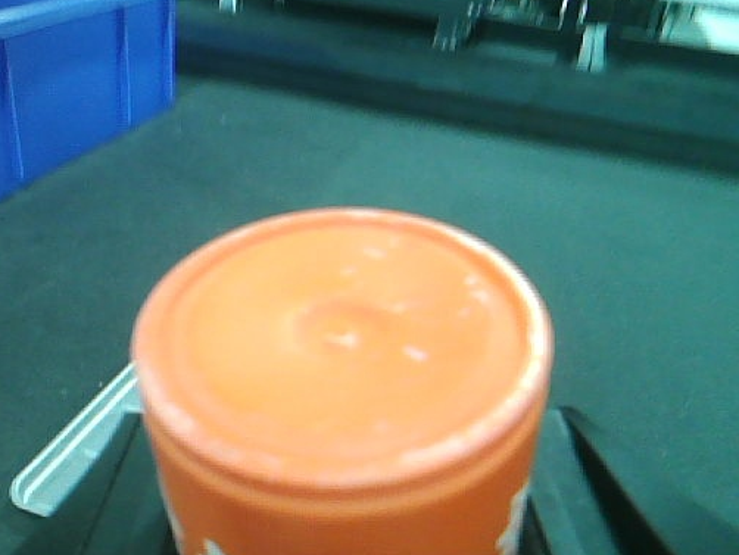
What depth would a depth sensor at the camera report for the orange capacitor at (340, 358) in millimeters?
75 millimeters
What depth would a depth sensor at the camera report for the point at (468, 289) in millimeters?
84 millimeters
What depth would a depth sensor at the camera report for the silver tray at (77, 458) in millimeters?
433 millimeters
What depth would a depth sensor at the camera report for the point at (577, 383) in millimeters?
550 millimeters
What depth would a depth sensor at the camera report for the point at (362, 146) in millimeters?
911 millimeters
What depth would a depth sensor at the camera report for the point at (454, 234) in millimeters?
92 millimeters
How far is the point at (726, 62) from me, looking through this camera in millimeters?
1593 millimeters
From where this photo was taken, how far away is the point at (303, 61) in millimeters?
1048 millimeters
